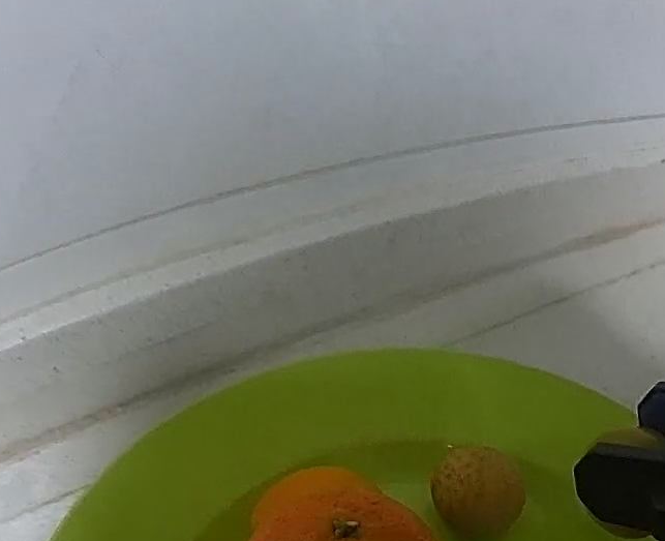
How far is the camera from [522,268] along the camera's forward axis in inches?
11.52

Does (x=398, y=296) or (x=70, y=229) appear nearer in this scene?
(x=70, y=229)

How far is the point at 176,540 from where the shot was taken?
0.16 m

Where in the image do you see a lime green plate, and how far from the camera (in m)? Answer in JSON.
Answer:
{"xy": [100, 538], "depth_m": 0.155}

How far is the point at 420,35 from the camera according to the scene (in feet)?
0.72

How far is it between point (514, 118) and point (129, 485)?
0.693 feet

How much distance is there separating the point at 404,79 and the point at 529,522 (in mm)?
159

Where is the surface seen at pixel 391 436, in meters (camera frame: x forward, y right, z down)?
(0.195, 0.019, 0.052)

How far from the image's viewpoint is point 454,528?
168 mm

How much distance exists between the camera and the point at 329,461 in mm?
188

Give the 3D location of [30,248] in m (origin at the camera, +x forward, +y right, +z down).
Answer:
(0.188, -0.096, -0.011)

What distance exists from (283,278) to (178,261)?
0.128 ft

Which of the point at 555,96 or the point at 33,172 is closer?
the point at 33,172

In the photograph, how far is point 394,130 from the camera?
239 mm

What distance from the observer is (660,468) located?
11.1cm

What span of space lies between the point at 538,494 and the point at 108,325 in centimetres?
15.0

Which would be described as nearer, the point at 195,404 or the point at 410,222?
the point at 195,404

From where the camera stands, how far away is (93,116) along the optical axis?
178mm
